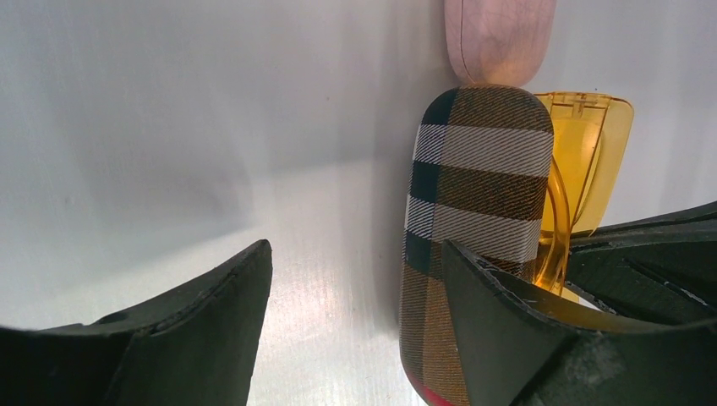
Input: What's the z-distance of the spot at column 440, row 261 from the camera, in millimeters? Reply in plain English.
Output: The camera sees the spot at column 440, row 261 at a depth of 160 millimeters.
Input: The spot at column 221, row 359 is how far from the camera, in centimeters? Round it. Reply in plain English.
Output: The range from the camera to the spot at column 221, row 359 is 9 centimeters.
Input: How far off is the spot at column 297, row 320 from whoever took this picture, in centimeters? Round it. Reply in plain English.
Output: Looking through the camera, the spot at column 297, row 320 is about 18 centimeters away.
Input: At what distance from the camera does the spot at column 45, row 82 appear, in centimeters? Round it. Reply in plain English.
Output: The spot at column 45, row 82 lies at roughly 12 centimeters from the camera.
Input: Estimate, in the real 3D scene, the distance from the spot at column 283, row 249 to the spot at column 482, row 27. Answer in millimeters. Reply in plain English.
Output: The direct distance between the spot at column 283, row 249 and the spot at column 482, row 27 works out to 135 millimeters.
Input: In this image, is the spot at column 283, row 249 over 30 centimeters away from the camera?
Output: No
